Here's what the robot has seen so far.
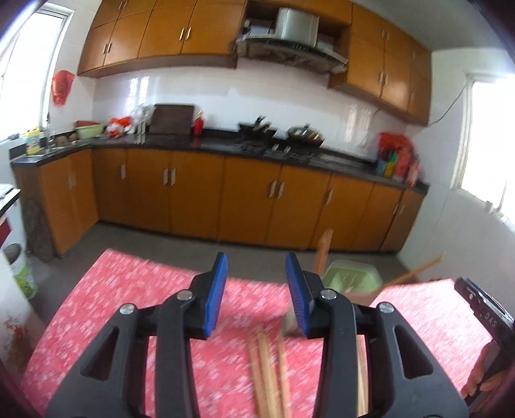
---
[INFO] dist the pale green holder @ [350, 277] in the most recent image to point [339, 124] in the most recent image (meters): 1.78
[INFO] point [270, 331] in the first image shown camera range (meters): 0.31
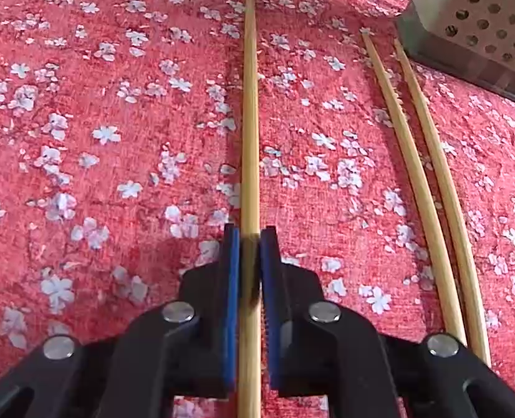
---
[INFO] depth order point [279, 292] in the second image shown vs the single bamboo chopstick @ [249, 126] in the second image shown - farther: single bamboo chopstick @ [249, 126] in the second image shown
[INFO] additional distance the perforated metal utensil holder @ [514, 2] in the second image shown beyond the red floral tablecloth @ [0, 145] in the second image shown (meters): 0.05
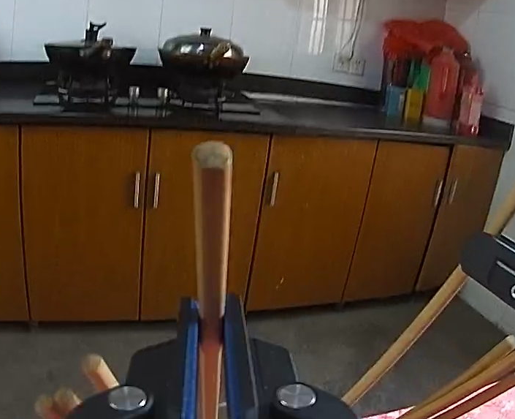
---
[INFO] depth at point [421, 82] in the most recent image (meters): 1.88
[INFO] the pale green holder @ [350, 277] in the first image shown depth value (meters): 0.29
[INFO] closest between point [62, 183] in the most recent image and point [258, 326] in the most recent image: point [62, 183] in the most recent image
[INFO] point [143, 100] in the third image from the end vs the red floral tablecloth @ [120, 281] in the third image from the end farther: point [143, 100] in the third image from the end
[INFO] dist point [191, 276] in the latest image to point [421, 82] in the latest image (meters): 1.31
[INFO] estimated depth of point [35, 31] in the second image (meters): 0.15
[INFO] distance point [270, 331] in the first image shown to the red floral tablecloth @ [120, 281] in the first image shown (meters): 0.32
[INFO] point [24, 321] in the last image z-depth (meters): 1.30
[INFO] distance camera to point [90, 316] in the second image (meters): 0.11
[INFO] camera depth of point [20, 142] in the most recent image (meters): 1.09
